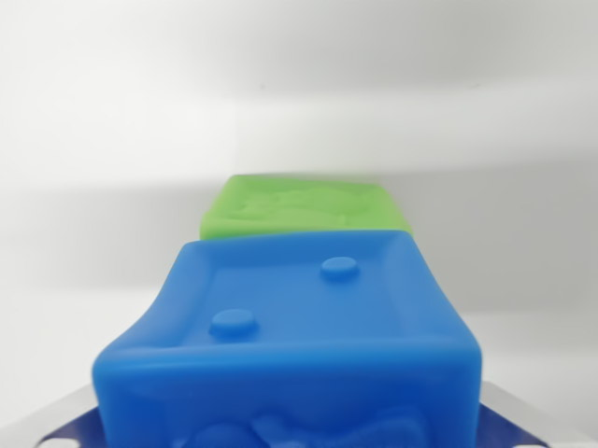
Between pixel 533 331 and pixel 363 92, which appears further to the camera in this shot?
pixel 533 331

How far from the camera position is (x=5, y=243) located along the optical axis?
0.17m

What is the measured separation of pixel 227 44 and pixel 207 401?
118mm

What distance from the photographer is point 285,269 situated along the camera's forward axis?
9.8 cm

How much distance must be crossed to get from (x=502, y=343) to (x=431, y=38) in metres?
0.12

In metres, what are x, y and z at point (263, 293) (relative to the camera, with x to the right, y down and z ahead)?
(-0.008, 0.013, 0.089)

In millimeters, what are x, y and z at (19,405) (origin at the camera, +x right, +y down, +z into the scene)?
(-118, 74, 195)

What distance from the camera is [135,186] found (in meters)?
0.17

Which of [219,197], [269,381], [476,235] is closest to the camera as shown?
[269,381]

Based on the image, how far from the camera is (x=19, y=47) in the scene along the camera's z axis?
15.4 centimetres

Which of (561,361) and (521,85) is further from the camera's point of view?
(561,361)

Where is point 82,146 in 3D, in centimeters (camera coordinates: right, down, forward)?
(-7.7, -2.7, 16.3)

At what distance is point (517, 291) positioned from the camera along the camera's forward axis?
0.18 metres

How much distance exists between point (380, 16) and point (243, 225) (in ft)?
0.27

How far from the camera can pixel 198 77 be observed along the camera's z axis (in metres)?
0.16

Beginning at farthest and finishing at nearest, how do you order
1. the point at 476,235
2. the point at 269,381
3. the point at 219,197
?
the point at 476,235 → the point at 219,197 → the point at 269,381

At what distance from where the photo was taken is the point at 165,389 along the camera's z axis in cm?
7.1

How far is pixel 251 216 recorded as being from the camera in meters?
0.13

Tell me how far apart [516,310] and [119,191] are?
0.15m

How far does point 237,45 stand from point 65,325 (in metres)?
0.12

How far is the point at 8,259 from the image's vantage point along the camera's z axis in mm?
176

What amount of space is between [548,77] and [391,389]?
12.9 cm

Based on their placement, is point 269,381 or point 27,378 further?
point 27,378
